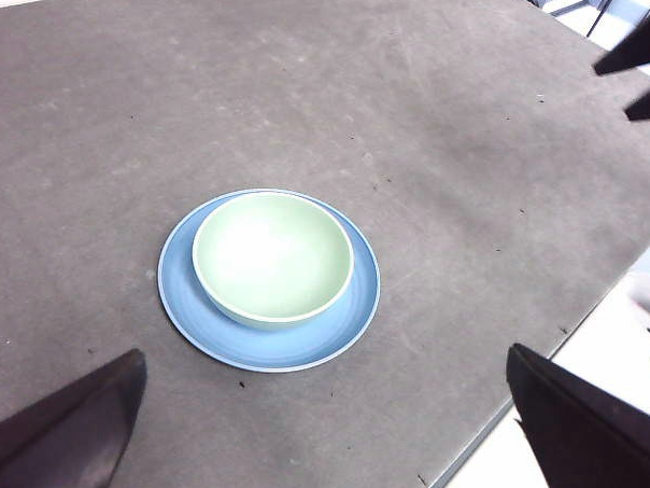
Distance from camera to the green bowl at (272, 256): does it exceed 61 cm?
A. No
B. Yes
A
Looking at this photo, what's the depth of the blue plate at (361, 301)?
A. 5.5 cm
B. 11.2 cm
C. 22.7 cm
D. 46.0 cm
D
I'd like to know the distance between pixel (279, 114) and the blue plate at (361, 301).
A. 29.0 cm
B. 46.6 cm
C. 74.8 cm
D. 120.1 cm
A
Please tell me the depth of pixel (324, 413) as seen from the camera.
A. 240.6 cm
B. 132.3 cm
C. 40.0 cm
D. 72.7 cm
C
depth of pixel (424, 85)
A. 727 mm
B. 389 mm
A
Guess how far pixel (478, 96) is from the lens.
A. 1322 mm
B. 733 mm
B
